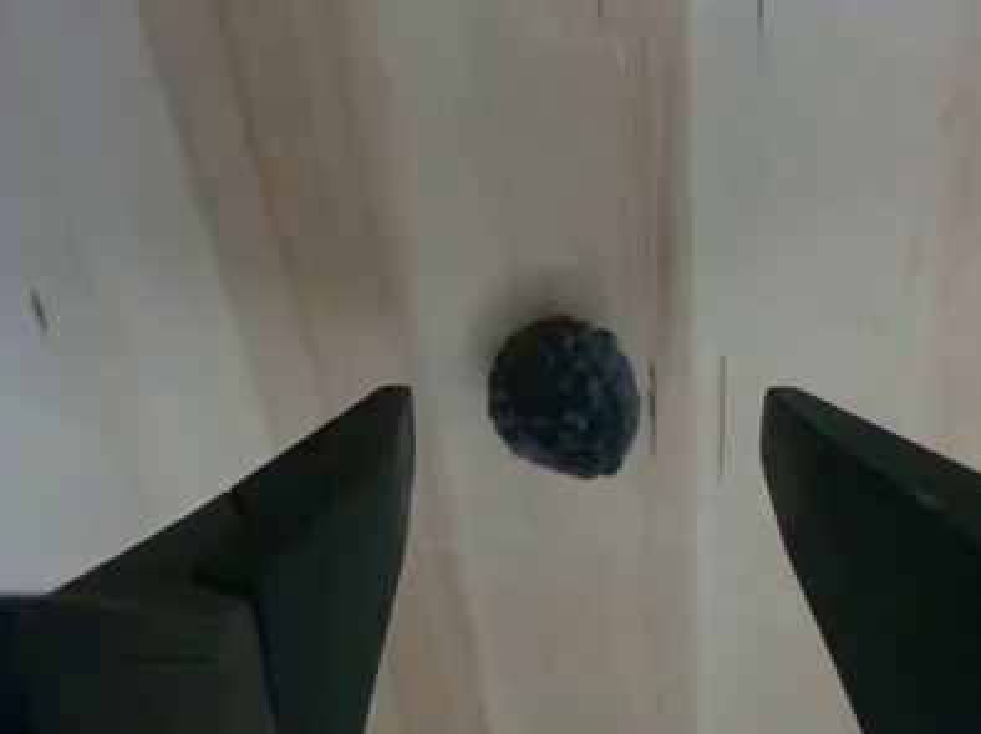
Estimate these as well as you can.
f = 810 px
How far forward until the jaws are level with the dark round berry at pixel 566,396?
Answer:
0.6 centimetres
